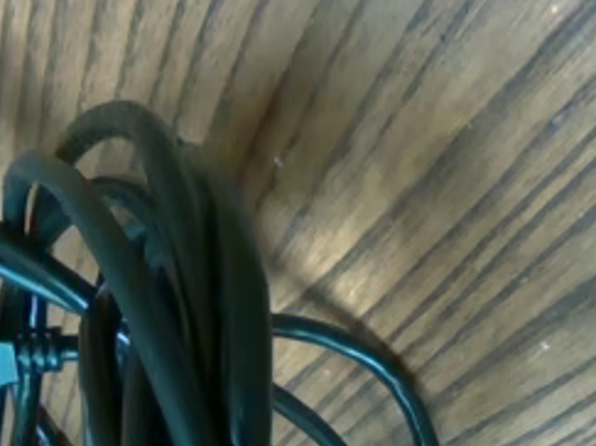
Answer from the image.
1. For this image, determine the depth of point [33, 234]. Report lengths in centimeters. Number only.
13.9
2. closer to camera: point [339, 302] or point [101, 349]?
point [101, 349]
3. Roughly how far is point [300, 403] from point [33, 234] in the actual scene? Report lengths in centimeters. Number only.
6.7
